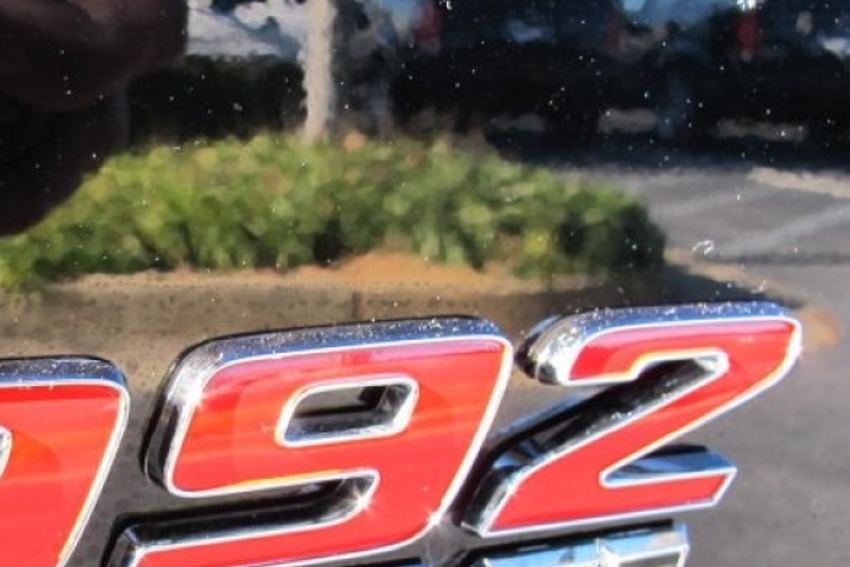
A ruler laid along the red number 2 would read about 4.8 cm.
